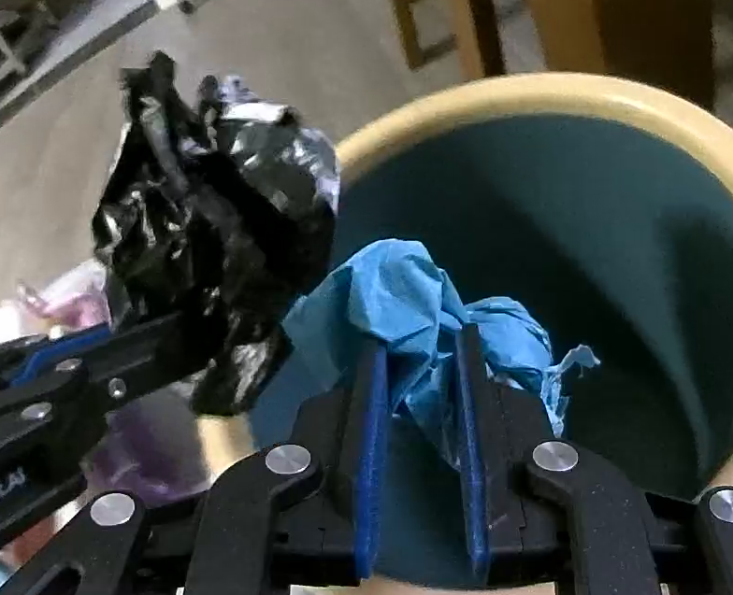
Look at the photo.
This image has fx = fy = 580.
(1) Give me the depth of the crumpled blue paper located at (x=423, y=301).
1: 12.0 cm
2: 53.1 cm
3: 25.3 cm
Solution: 1
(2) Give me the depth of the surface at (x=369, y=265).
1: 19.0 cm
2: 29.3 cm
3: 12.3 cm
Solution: 3
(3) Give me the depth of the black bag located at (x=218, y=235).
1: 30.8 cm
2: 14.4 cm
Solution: 2
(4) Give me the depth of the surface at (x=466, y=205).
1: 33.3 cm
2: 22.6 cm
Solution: 1
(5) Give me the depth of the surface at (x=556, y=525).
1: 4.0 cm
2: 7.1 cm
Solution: 2
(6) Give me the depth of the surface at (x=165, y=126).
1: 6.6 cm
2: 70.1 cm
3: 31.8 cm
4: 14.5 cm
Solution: 4
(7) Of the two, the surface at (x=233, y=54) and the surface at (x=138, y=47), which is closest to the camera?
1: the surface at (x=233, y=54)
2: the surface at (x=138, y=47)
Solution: 1
